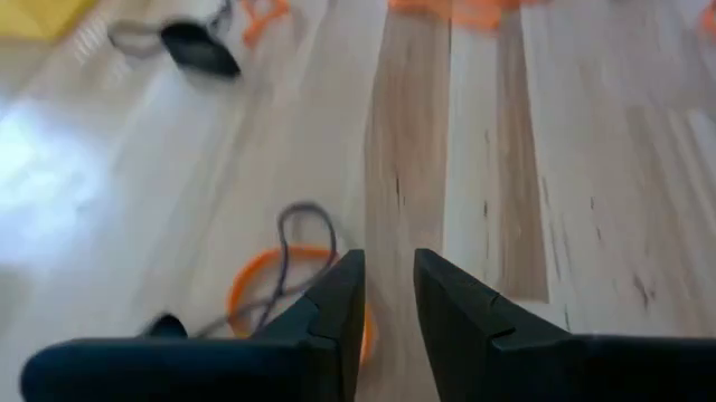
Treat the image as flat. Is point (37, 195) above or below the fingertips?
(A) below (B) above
(B) above
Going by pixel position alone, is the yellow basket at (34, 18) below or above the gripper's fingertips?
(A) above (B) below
(A) above
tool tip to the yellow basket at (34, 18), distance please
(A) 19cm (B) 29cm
(B) 29cm
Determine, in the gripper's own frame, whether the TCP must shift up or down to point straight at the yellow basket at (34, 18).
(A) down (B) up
(B) up
